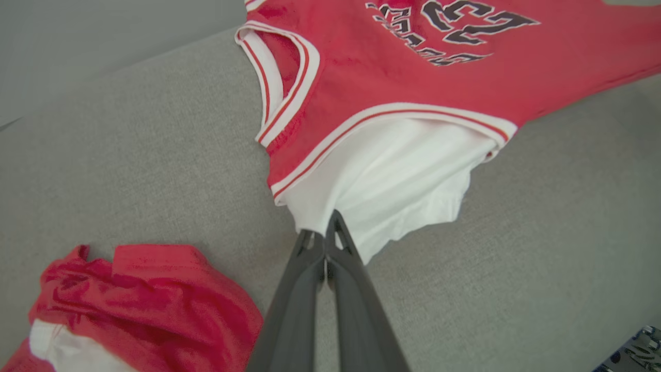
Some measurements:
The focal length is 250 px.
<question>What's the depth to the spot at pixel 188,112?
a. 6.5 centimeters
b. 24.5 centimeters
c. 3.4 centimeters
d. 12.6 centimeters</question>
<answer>b</answer>
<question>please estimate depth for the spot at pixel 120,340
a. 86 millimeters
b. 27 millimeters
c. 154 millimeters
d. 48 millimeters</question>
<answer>c</answer>
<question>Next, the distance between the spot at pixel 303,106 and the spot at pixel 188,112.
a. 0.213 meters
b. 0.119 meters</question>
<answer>b</answer>
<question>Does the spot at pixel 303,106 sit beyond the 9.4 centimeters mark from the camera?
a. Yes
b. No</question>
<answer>a</answer>
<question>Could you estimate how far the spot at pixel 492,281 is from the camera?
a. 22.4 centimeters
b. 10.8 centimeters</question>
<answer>a</answer>
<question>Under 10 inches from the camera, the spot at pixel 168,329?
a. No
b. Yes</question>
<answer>b</answer>
